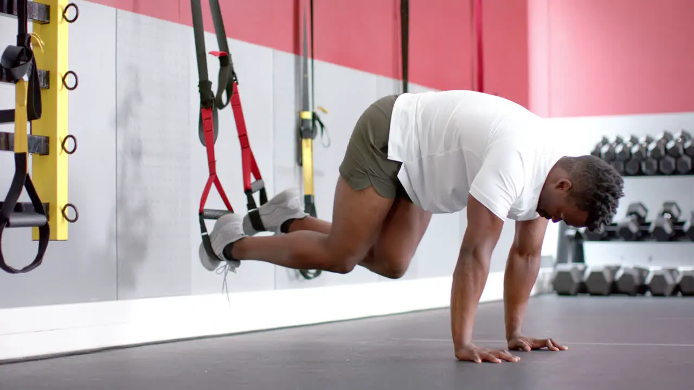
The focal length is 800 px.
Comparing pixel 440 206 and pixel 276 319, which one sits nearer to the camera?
pixel 440 206

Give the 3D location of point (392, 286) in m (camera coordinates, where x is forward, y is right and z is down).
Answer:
(4.49, 0.25, 0.51)

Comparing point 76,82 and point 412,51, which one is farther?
point 412,51

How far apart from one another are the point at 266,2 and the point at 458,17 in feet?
7.53

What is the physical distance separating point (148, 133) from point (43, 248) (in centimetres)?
94

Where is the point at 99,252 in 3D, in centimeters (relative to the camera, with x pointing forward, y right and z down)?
(287, -88, 20)

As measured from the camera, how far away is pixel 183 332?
10.3 ft

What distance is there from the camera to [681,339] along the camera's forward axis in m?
3.01

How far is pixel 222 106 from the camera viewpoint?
286cm

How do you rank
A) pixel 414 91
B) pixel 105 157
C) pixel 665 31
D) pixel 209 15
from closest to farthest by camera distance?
pixel 105 157, pixel 209 15, pixel 414 91, pixel 665 31

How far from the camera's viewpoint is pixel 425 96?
258cm

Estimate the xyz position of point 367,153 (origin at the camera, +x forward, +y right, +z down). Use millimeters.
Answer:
(2531, 64, -132)

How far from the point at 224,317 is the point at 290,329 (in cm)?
35

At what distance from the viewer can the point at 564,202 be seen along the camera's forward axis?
2262 millimetres

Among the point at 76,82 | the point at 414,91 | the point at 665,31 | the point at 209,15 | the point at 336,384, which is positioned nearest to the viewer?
the point at 336,384

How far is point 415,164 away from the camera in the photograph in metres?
2.47

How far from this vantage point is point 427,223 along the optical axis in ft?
9.39

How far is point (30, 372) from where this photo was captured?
2.29 metres

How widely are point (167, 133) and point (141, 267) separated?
547mm

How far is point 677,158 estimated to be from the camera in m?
5.90

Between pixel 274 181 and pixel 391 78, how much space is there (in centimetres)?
131

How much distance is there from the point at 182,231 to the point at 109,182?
1.42 feet

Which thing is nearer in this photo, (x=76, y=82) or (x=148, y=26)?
(x=76, y=82)
